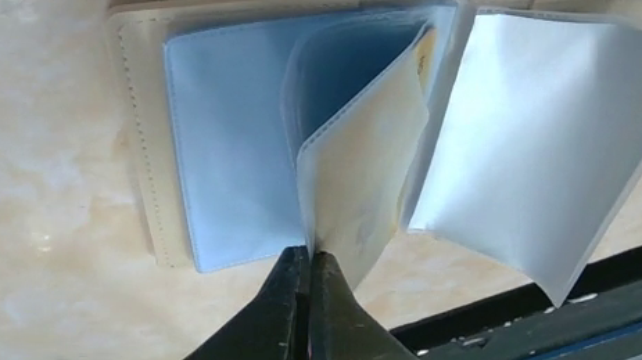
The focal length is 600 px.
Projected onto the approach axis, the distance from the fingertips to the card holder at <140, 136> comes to 4 centimeters.
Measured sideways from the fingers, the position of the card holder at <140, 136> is 5 centimeters to the left.
